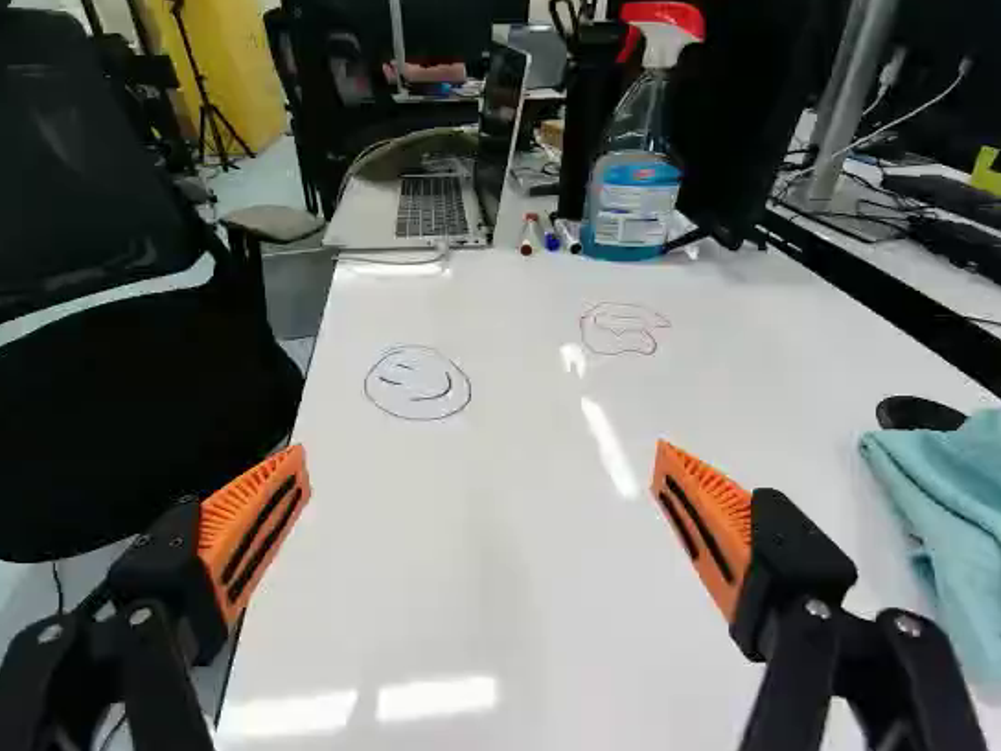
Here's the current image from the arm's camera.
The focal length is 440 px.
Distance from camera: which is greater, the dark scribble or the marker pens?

I'd go with the marker pens.

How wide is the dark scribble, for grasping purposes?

It's about 9.0 cm across.

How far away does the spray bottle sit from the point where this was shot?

Maybe 53.0 cm.

